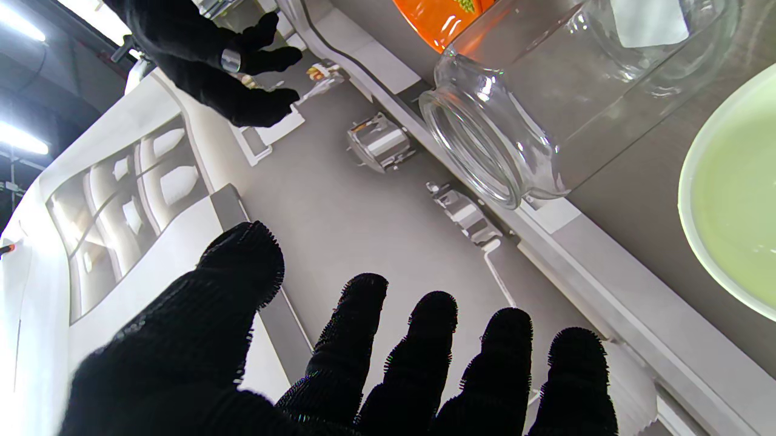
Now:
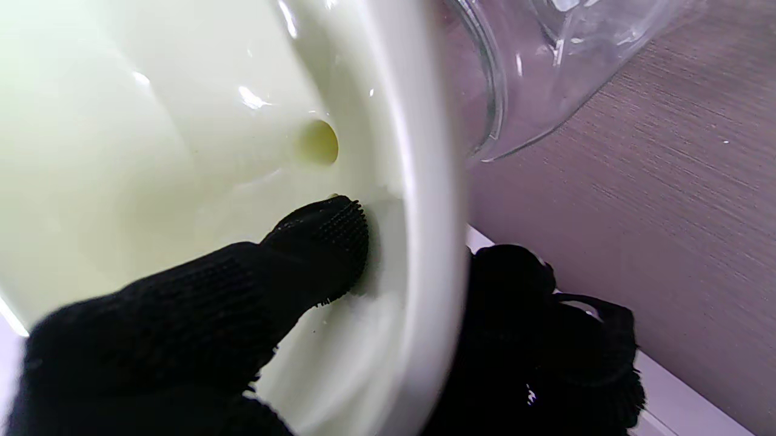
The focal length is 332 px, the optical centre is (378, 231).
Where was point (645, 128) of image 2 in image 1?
hidden
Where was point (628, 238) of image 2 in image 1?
hidden
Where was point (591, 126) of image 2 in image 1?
[657, 137]
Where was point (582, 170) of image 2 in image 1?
[652, 170]
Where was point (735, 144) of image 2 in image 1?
out of view
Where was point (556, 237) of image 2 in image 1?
[632, 218]
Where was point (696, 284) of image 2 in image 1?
hidden
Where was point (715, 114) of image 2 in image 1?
hidden
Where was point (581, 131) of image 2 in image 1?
[649, 139]
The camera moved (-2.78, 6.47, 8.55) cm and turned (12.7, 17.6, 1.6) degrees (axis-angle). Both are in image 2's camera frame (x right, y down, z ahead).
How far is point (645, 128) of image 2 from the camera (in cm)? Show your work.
In image 1: hidden, so can't triangulate
Depth by eye ≈ 22.0 cm
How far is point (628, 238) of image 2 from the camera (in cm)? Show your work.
In image 1: hidden, so can't triangulate
Depth by eye ≈ 28.7 cm
